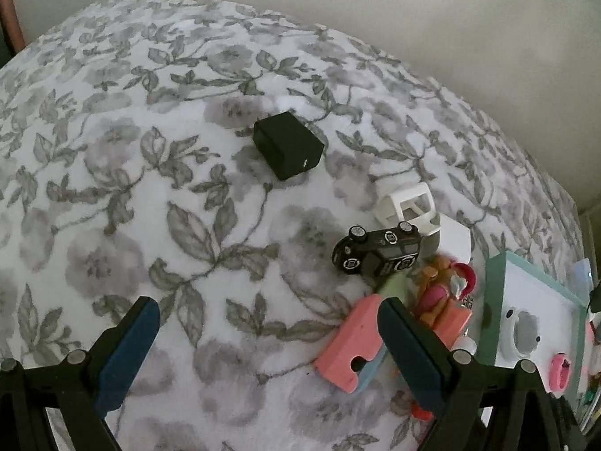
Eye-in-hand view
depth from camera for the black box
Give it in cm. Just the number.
20.8

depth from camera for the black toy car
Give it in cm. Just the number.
17.9

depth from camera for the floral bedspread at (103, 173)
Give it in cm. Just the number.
21.4

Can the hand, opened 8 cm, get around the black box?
yes

